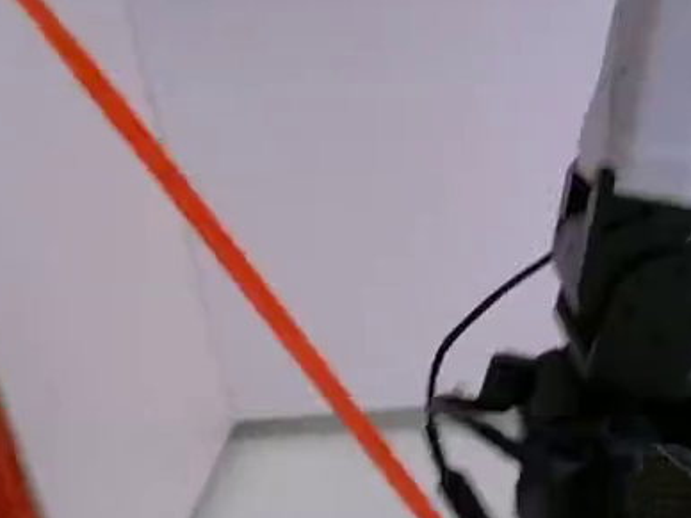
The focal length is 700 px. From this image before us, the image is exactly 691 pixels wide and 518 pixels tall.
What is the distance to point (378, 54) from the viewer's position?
2.483ft

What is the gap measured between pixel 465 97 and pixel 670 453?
708 millimetres

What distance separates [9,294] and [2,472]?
0.421 ft

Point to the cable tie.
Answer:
(196, 226)

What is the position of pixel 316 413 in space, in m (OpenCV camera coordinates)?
(-0.040, 0.205, 0.938)

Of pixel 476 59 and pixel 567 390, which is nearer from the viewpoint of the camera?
pixel 567 390

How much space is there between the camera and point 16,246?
0.523 m

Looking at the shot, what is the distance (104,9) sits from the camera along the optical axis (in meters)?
0.706

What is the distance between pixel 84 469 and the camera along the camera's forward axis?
1.916ft

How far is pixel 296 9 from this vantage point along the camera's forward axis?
0.748 meters

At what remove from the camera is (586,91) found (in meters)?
0.753

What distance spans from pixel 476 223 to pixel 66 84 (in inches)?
18.36

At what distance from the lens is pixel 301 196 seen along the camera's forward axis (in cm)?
82.4

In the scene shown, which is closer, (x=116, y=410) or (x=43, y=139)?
(x=43, y=139)

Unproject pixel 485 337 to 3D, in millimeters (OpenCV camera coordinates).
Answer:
(169, 95, 868)

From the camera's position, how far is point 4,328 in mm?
500

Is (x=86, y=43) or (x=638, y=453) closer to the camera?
(x=638, y=453)

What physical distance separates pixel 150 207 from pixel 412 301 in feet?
1.086
